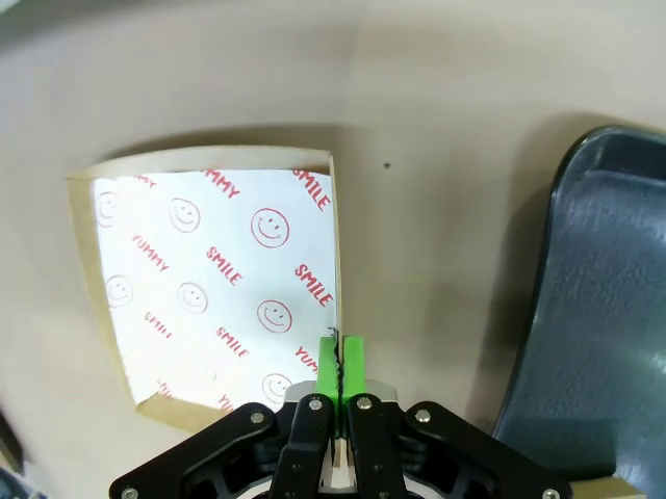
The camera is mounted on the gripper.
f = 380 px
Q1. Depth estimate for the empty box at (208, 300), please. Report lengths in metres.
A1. 0.171 metres

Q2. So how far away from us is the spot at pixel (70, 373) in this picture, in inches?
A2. 9.1 inches

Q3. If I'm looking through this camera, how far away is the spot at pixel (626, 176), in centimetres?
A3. 13.0 centimetres

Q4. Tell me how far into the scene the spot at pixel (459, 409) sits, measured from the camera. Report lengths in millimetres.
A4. 190 millimetres

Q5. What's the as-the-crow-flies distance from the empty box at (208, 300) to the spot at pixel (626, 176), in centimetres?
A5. 20.4 centimetres

